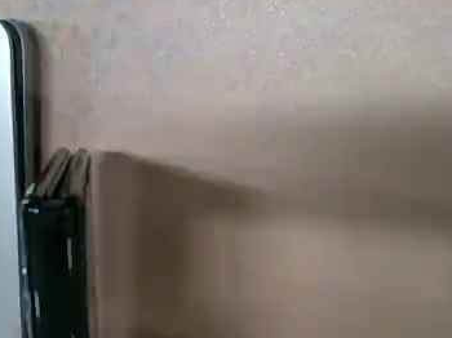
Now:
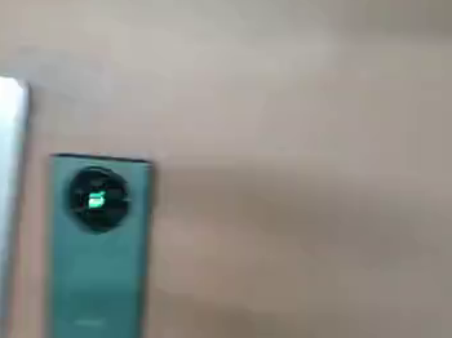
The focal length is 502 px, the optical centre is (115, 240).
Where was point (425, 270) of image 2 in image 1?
out of view
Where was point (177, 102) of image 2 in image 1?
out of view
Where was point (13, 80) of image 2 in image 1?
out of view
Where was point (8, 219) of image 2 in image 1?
[17, 284]
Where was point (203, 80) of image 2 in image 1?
out of view
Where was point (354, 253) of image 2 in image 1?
out of view
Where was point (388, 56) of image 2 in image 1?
out of view
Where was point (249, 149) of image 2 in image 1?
out of view
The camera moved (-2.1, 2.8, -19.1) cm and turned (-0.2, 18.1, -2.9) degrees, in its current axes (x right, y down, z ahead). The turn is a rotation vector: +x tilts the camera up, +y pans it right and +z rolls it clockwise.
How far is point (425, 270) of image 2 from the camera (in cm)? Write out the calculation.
In image 1: out of view, so can't triangulate
Estimated depth ≈ 32.6 cm
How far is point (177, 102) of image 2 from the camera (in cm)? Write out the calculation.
In image 1: out of view, so can't triangulate
Estimated depth ≈ 33.0 cm
